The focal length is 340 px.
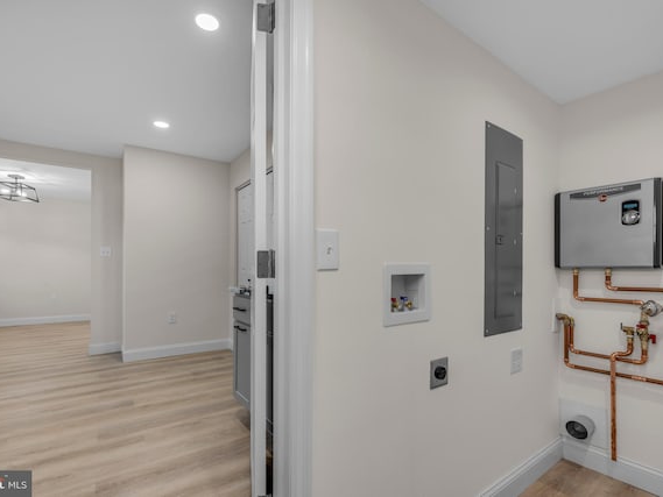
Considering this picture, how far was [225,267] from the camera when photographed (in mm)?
4692

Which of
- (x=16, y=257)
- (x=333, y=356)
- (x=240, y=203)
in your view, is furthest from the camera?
(x=16, y=257)

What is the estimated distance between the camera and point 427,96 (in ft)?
4.76

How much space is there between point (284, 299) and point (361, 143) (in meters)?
0.62

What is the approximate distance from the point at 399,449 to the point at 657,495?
66.9 inches

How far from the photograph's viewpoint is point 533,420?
199cm

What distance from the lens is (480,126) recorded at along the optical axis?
1.69m

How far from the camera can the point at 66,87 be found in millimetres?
2623

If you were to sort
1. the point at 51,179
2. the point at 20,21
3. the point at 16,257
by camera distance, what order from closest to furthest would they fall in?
the point at 20,21, the point at 51,179, the point at 16,257

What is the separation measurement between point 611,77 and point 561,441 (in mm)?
2244

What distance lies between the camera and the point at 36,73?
7.96 ft

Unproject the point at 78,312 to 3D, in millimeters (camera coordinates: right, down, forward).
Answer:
(-5320, 1348, 6946)

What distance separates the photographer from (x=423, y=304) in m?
1.42

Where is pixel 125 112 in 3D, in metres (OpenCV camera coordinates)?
(-1.92, -1.27, 3.08)

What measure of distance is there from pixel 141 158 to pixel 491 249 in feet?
13.3

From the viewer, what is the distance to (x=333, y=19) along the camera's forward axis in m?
1.14

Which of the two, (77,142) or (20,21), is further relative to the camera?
(77,142)

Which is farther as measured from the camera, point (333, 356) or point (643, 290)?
point (643, 290)

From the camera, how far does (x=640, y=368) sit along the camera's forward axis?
196 cm

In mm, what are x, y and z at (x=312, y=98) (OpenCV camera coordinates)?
(-60, -477, 1068)

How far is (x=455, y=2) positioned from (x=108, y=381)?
4.05 meters

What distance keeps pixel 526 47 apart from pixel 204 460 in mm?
2894

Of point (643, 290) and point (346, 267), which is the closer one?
point (346, 267)
